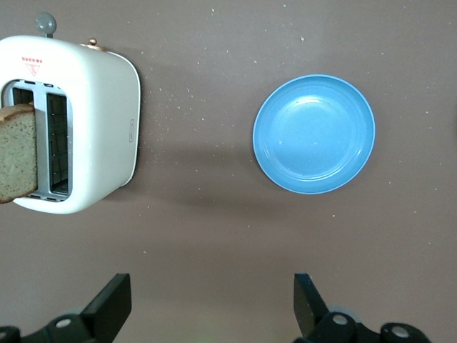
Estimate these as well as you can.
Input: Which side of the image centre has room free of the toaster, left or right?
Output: Right.
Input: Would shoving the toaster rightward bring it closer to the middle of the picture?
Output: Yes.
